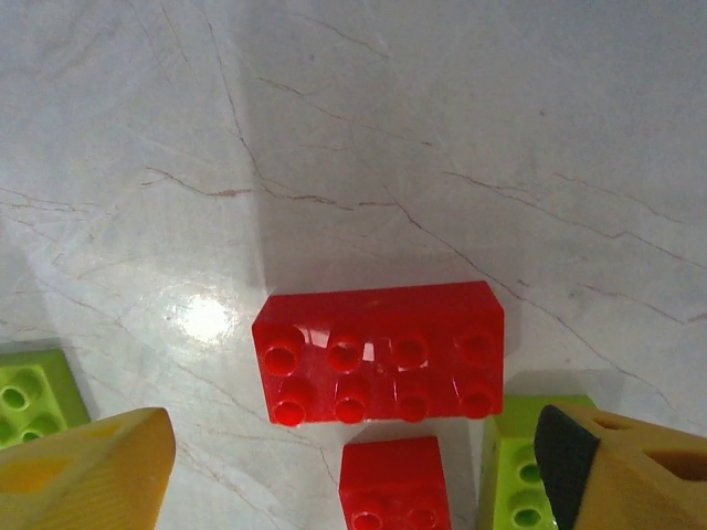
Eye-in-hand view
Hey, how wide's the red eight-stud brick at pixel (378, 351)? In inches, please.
1.4 in
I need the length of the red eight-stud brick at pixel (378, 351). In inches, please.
2.5 in
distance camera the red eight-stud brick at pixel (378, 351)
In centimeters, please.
11.2 cm
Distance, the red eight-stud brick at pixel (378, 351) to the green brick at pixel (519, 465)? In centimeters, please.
5.1 cm
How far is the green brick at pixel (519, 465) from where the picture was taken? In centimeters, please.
11.8 cm
